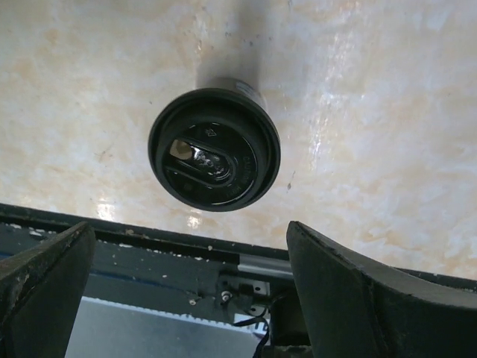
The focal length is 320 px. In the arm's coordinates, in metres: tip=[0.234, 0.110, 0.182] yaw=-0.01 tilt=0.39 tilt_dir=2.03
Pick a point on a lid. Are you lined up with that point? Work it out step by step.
Lid: at (215, 149)
Going straight down, the gripper lands at: (211, 161)
Gap right in the picture ≈ 0.003 m
Gap up in the picture ≈ 0.010 m
Picture right, in the arm's axes = (cos(yaw), sin(yaw)) = (cos(-0.01), sin(-0.01)) = (1.000, -0.010)
Picture up, in the arm's axes = (-sin(yaw), cos(yaw)) = (0.010, 1.000)
Move = gap right × picture right + gap up × picture up = 0.003 × (1.000, -0.010) + 0.010 × (0.010, 1.000) = (0.003, 0.010) m
Goal = tip + move = (0.234, 0.110) + (0.003, 0.010) = (0.237, 0.120) m
Distance to move = √(0.003² + 0.010²) = 0.010 m
Lined up (within 0.02 m)? 0.010 < 0.02, so yes
